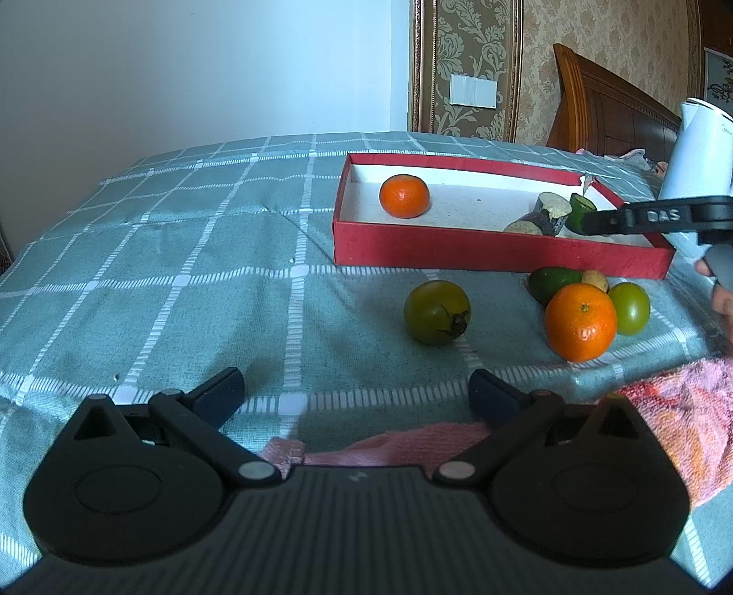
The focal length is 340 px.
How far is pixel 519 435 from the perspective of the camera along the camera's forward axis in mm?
71

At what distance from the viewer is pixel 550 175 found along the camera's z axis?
0.368 m

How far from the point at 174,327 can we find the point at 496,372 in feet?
0.608

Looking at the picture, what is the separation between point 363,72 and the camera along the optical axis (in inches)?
31.36

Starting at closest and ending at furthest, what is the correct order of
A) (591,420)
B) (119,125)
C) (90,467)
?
(90,467)
(591,420)
(119,125)

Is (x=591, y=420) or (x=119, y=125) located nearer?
(x=591, y=420)

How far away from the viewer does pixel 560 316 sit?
16.1cm

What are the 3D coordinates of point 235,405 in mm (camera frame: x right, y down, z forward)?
(-51, 49, 132)

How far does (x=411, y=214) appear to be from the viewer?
0.292m

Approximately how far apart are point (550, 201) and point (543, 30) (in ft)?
3.657

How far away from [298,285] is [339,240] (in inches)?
1.58

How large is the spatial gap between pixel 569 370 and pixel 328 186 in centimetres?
31.0

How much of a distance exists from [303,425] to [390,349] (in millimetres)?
62

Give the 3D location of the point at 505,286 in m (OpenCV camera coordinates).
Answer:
(0.103, -0.002, 0.222)

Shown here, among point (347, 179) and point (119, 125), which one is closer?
point (347, 179)

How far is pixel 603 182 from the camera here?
0.488m

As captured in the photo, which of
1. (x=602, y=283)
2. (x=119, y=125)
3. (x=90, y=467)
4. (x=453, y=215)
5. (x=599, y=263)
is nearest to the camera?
(x=90, y=467)

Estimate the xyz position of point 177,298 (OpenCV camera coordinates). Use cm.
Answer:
(-12.3, 0.6, 21.0)

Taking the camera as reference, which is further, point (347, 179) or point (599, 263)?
point (347, 179)

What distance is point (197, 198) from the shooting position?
35.6cm

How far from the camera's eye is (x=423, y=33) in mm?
685

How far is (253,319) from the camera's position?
194mm

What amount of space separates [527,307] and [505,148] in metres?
0.536
